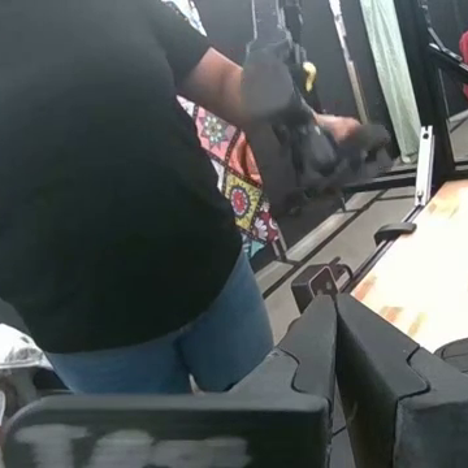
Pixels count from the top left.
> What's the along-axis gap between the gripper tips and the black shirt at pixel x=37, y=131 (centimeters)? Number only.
34.2
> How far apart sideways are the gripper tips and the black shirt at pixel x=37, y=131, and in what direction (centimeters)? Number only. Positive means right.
-27.4
